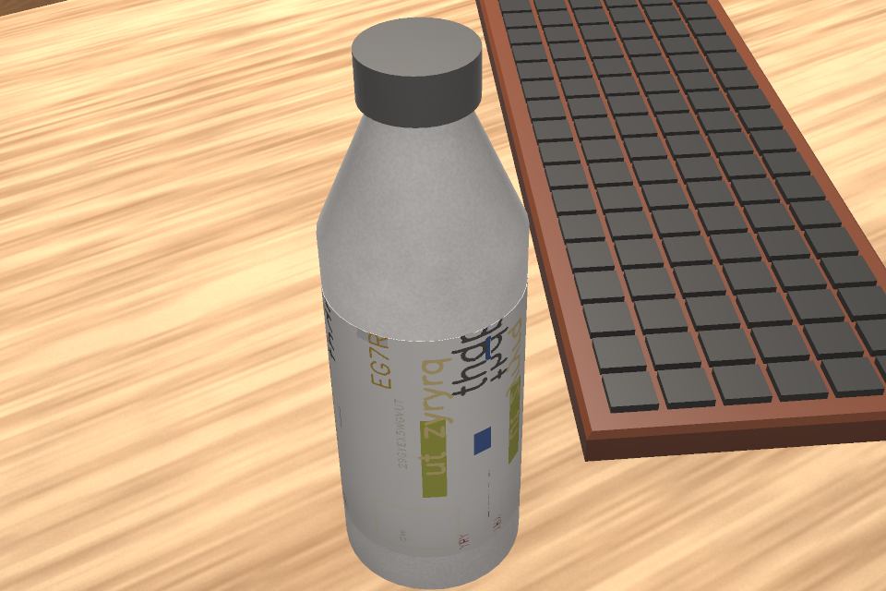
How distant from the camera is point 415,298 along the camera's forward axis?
279 millimetres

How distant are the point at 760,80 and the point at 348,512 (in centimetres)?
32.6

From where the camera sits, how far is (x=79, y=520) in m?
0.371

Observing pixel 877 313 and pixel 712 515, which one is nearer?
pixel 712 515

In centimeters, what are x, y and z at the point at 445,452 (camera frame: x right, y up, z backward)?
(0.1, -4.2, -31.2)

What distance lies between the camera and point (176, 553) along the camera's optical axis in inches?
14.17

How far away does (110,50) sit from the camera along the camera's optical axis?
63.0 centimetres

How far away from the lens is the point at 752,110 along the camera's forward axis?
0.534m

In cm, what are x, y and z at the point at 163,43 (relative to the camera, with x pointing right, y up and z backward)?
(-15.2, 13.7, -63.5)

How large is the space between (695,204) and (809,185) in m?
0.051

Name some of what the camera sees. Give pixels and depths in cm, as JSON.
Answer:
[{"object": "bottle", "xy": [425, 313], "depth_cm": 28.2}]

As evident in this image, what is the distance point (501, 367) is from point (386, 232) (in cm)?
5.3

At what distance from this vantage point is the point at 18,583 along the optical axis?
1.155ft

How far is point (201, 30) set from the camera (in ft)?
2.123

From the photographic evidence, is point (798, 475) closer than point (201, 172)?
Yes

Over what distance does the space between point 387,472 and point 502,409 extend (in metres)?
0.036

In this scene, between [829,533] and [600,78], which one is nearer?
[829,533]

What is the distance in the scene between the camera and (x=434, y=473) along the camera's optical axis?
31.6cm
